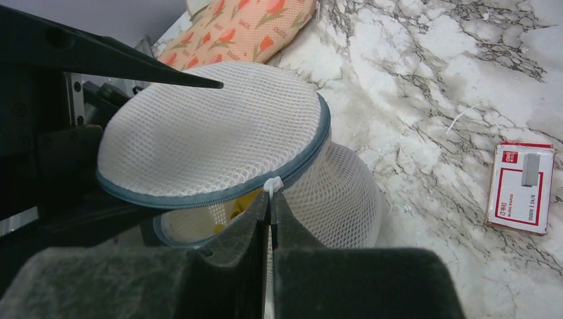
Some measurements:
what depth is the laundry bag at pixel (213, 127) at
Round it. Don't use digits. eighteen centimetres
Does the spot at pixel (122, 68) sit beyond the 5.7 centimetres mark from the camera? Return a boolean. true
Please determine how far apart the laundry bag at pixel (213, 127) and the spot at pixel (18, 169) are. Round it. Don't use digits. ten centimetres
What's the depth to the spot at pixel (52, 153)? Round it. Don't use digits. fourteen centimetres
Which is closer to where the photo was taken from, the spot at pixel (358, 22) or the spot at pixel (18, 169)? the spot at pixel (18, 169)
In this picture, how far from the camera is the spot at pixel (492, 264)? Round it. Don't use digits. twenty-three centimetres
